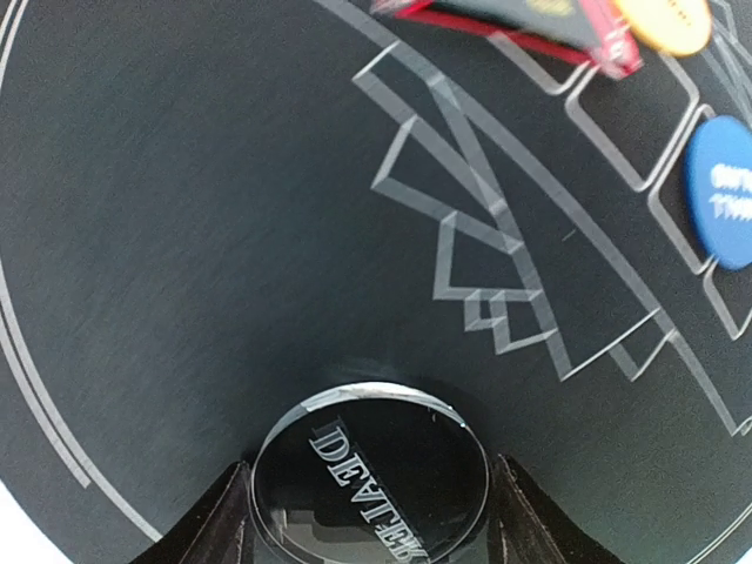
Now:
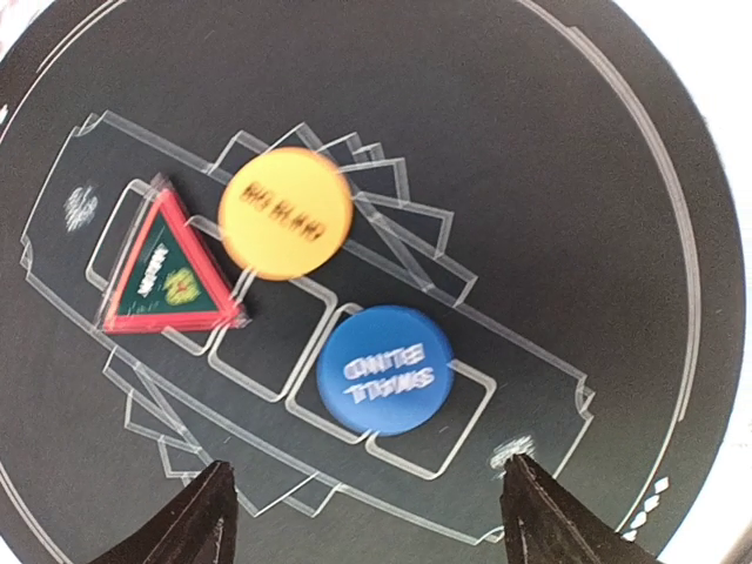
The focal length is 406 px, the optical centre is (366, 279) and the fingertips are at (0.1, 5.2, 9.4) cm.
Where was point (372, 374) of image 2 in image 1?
[728, 188]
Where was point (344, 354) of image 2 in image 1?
[710, 156]
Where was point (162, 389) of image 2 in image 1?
[479, 129]
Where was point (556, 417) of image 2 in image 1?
out of view
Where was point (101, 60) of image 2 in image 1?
out of view
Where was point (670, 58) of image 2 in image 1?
out of view
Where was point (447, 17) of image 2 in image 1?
out of view
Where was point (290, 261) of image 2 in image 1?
[668, 34]
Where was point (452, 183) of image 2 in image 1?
out of view
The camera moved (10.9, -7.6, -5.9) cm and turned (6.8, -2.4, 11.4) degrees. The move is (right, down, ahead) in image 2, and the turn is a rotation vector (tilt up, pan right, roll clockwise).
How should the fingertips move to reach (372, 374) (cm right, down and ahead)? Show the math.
In image 1: (728, 188)
Lens distortion: too large to triangulate
Depth by eye: about 14.8 cm
Right of the camera = (x - centre x) * depth / focal length = (372 - 366) * 14.8 / 406 = 0.2 cm
Down from the camera = (y - centre y) * depth / focal length = (374 - 279) * 14.8 / 406 = 3.5 cm
Offset = (right, down, depth) - fingertips = (0.2, 3.5, 14.8) - (0.1, 5.2, 9.4) = (0.1, -1.7, 5.4) cm
Is that point where the fingertips would close? no
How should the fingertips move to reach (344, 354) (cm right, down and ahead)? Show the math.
In image 1: (710, 156)
Lens distortion: too large to triangulate
Depth by eye: about 14.9 cm
Right of the camera = (x - centre x) * depth / focal length = (344 - 366) * 14.9 / 406 = -0.8 cm
Down from the camera = (y - centre y) * depth / focal length = (354 - 279) * 14.9 / 406 = 2.8 cm
Offset = (right, down, depth) - fingertips = (-0.8, 2.8, 14.9) - (0.1, 5.2, 9.4) = (-0.9, -2.4, 5.5) cm
Is that point where the fingertips would close? no
